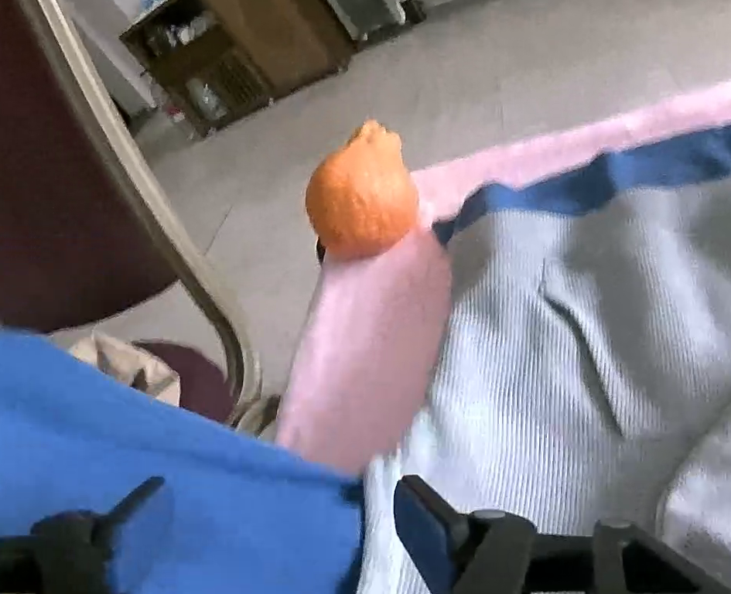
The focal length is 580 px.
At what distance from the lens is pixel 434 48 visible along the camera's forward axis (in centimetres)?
186.0

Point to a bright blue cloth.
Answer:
[90,436]

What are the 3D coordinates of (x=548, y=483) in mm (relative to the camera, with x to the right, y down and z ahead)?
(101, 97, 289)

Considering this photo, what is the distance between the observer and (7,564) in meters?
0.068

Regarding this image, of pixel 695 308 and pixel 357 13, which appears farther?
pixel 357 13

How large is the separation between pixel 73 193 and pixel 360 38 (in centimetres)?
198.4

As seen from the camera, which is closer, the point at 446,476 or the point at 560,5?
the point at 446,476

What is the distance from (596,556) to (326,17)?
2.318m

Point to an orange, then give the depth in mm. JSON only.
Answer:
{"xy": [360, 200], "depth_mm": 463}

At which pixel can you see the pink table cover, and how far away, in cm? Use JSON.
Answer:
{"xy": [369, 343], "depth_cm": 43.7}

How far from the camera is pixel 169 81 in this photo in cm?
227.7

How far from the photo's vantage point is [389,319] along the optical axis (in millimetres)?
444

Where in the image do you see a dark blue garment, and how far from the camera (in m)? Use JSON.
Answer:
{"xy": [701, 158], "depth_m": 0.381}

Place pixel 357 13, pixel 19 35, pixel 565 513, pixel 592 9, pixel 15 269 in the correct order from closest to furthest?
pixel 565 513 → pixel 19 35 → pixel 15 269 → pixel 592 9 → pixel 357 13

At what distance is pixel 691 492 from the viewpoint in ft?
0.799

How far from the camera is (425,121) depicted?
153.1cm

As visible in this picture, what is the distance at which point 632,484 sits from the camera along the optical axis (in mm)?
265

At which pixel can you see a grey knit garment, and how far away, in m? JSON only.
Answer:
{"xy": [624, 359], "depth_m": 0.311}

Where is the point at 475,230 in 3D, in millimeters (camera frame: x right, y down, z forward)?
(82, -50, 424)

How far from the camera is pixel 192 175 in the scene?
2.250 metres

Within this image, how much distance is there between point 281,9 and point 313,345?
74.72 inches

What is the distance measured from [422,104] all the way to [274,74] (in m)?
0.852
